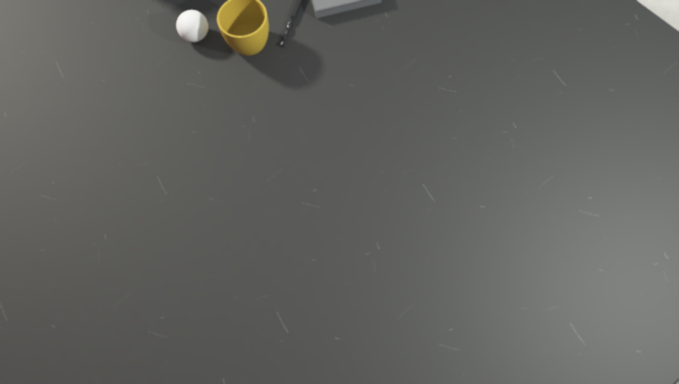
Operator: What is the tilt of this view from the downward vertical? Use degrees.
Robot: 23
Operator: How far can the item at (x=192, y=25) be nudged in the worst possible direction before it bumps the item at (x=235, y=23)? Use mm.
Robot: 22
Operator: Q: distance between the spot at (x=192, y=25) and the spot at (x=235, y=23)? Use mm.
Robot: 53
